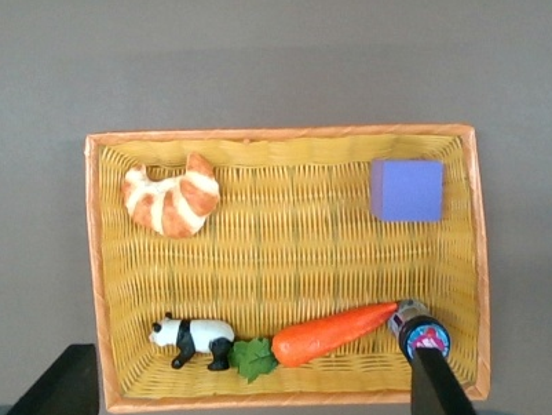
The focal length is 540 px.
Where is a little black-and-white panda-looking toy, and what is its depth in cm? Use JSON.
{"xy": [211, 337], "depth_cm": 56.6}
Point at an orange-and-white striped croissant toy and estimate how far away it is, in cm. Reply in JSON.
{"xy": [171, 206], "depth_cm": 54.5}
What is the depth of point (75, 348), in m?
0.145
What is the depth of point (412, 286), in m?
0.597
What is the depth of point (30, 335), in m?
0.595
